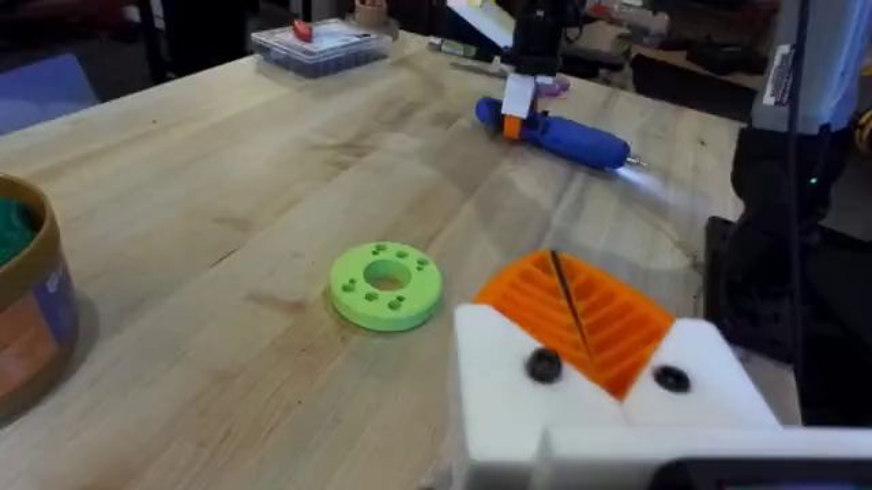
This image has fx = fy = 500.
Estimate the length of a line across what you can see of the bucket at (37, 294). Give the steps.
True size ≈ 12.1 cm
Edges: (39, 191), (39, 399)
Size in pixels = 399 − 191 = 208 px
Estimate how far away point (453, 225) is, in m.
0.492
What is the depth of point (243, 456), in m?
0.282
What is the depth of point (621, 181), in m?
0.614
